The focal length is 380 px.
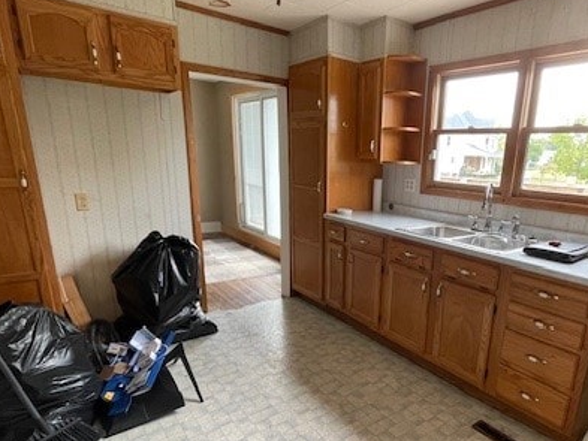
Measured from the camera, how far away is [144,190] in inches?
126

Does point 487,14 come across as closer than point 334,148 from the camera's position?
Yes

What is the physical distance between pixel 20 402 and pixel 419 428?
1.82m

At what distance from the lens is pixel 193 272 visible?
294 cm

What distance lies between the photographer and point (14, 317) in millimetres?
1935

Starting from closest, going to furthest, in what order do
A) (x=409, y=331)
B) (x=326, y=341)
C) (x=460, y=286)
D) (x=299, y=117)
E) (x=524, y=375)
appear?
(x=524, y=375) → (x=460, y=286) → (x=409, y=331) → (x=326, y=341) → (x=299, y=117)

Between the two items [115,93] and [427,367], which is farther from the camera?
[115,93]

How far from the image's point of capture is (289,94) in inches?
144

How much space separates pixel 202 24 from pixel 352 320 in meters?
2.57

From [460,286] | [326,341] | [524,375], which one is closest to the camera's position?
[524,375]

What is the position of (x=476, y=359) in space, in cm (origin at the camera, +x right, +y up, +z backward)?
(106, -81, -199)

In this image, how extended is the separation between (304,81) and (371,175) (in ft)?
3.17

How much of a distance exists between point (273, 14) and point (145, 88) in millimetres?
1117

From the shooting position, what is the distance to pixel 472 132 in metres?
2.72

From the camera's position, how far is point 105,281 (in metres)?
3.13

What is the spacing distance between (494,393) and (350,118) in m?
2.39

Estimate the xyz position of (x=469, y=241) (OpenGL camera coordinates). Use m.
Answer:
(1.18, -0.14, -2.39)

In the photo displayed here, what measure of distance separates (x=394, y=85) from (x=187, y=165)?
1.74 meters

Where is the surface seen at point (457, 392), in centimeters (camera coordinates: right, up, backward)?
(102, -107, -213)

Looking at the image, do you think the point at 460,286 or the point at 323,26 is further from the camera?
the point at 323,26

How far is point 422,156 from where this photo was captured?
309cm

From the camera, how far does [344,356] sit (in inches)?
104

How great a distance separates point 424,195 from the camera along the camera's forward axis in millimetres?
3098
